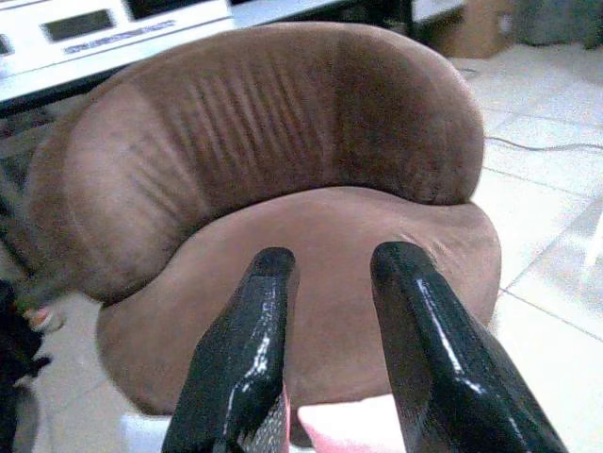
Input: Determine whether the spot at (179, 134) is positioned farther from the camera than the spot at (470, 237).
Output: Yes
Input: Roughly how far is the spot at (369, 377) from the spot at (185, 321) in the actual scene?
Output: 308 mm
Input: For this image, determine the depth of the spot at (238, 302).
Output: 72 mm
